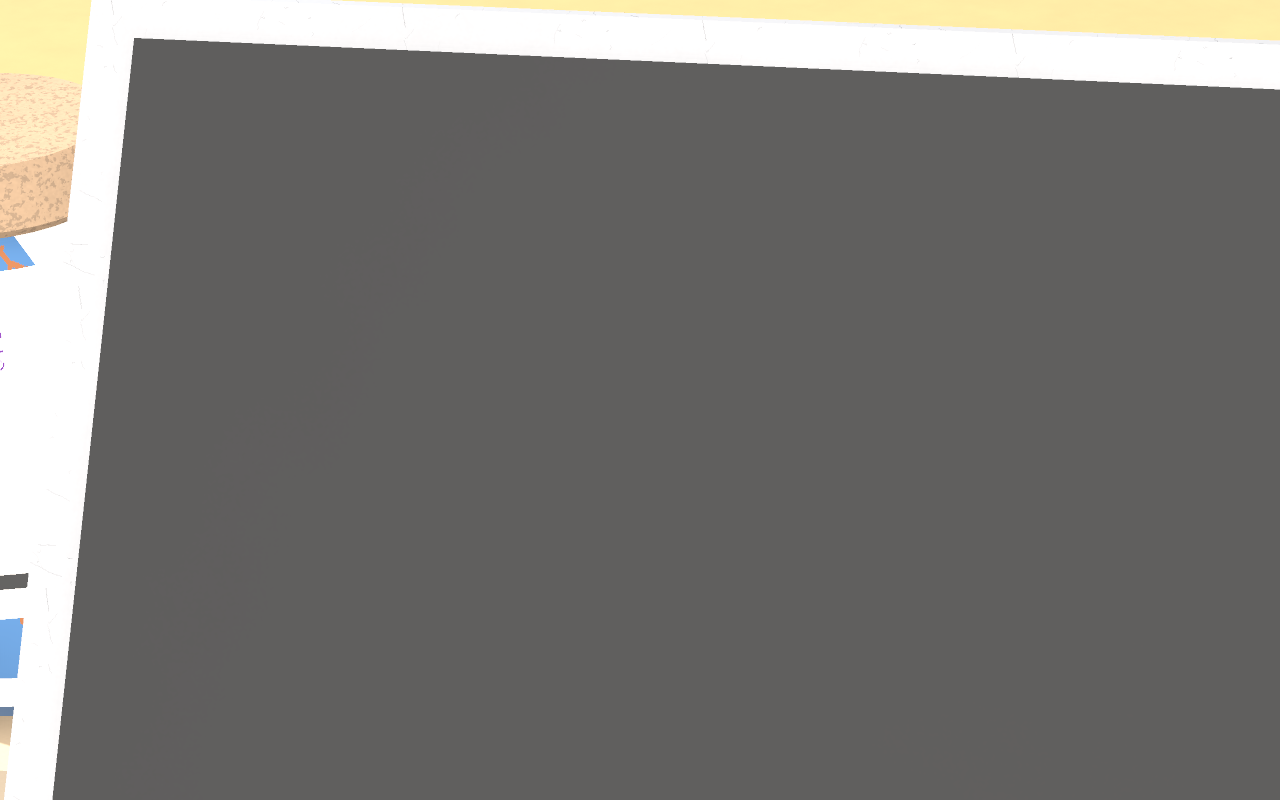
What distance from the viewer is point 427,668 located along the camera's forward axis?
20.96 inches

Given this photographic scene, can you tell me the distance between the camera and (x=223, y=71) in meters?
0.55

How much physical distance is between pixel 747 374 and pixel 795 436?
1.4cm

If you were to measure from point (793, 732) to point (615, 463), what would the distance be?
5.6 centimetres

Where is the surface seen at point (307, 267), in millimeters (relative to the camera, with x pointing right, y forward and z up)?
(-59, 546, 24)

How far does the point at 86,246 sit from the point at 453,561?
0.09m

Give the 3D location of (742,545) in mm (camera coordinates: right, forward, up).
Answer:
(18, 528, -25)

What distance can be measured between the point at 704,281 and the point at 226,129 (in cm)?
9.2

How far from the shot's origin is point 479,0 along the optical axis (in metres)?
3.16

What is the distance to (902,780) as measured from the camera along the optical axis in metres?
0.52

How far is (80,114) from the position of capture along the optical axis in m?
0.56

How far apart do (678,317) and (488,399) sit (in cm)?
3.6

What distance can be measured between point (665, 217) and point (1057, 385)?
0.244 ft

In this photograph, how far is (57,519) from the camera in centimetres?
54.6

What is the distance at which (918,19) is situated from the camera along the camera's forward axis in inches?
121.49

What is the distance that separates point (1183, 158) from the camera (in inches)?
20.72

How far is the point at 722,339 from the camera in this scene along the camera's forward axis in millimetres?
533

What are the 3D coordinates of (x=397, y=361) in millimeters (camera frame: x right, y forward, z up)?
(-43, 541, 7)
